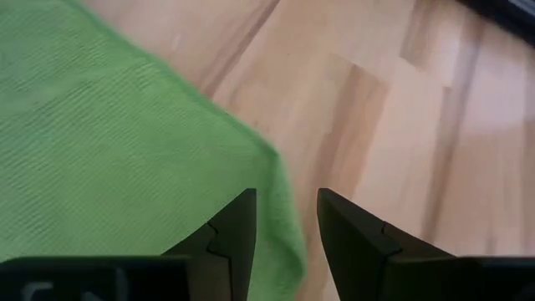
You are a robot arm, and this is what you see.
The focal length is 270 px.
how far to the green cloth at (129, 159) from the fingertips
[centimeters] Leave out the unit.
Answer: 7.9
